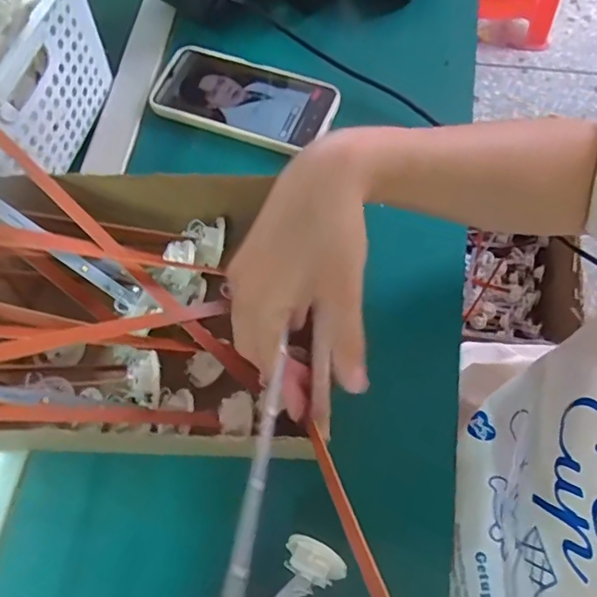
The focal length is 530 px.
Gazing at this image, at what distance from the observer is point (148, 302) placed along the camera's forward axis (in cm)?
36.4

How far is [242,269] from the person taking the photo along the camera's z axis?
26.4 cm

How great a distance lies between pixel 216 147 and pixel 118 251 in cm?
17.2

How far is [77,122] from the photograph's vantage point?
0.474m

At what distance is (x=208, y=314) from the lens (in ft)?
1.211

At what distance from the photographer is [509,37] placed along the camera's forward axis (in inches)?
57.50

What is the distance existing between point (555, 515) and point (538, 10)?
4.791 feet

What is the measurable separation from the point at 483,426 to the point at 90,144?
0.420m

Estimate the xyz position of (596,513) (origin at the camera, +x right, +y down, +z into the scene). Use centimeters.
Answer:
(13.1, 9.4, 23.4)

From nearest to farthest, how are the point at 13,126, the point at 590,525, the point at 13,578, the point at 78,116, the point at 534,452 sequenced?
the point at 590,525 → the point at 534,452 → the point at 13,578 → the point at 13,126 → the point at 78,116

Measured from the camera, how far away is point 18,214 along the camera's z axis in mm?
337

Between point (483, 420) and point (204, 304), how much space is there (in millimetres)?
218

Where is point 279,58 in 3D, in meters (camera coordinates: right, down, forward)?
(-0.018, -0.227, 0.503)

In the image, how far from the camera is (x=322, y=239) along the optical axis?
26.0cm

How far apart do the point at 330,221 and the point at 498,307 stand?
3.056ft

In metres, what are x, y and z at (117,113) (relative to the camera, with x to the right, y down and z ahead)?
(-0.170, -0.173, 0.500)

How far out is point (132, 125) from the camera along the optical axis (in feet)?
1.626

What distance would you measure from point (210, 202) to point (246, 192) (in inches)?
1.22

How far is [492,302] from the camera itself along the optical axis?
1098mm

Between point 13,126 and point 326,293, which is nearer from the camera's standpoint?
point 326,293

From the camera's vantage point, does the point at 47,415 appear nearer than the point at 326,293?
No

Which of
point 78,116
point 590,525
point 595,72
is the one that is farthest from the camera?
point 595,72
